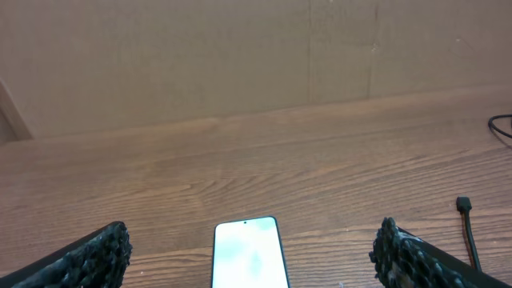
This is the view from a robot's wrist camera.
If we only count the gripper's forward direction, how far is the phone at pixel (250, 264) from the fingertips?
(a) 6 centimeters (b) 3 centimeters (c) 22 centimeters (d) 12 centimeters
(d)
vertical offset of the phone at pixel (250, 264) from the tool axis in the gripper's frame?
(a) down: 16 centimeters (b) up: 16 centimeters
(a)
